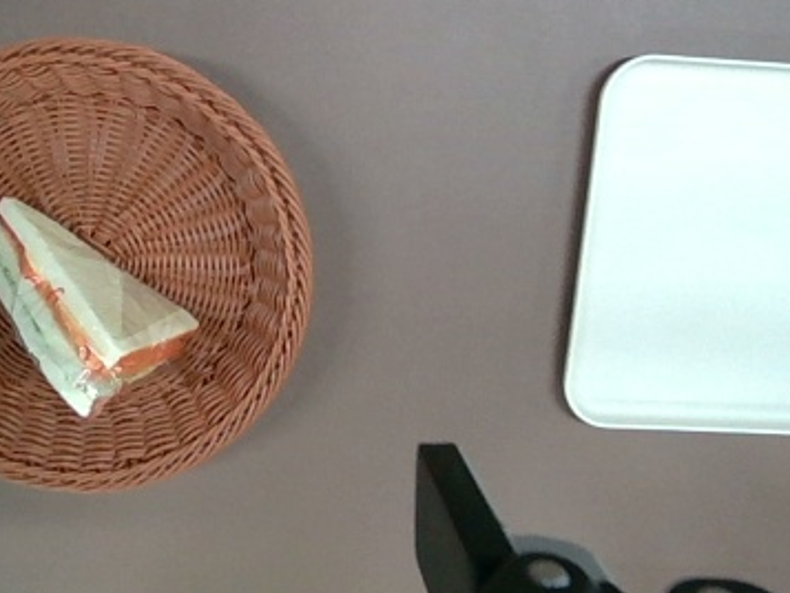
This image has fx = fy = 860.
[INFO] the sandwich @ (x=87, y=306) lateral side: left
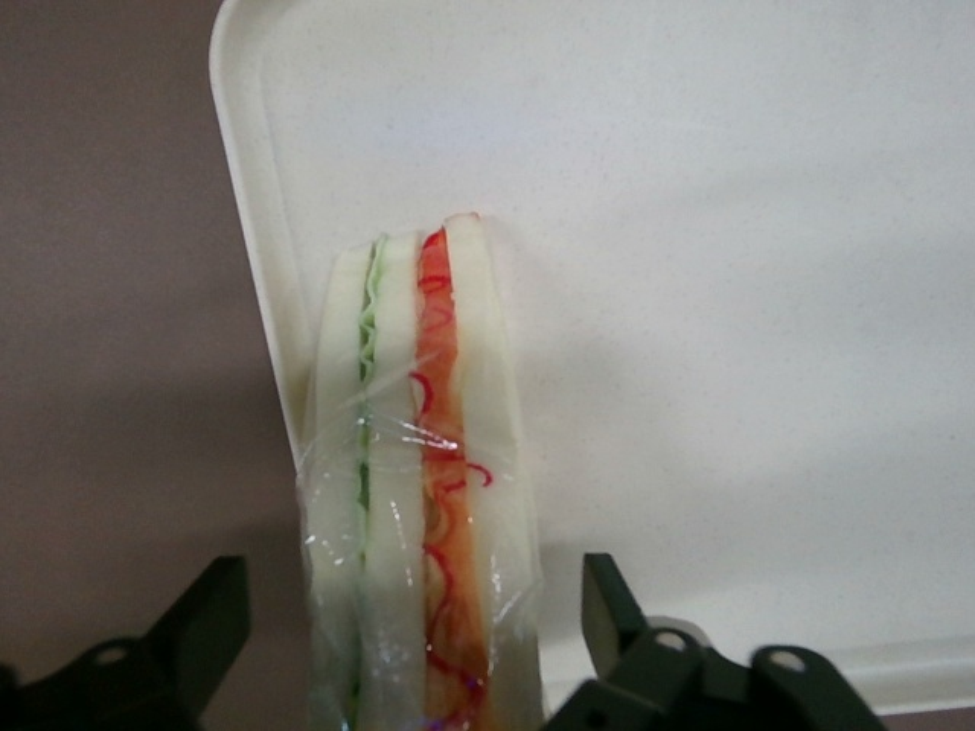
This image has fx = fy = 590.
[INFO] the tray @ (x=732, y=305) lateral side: right
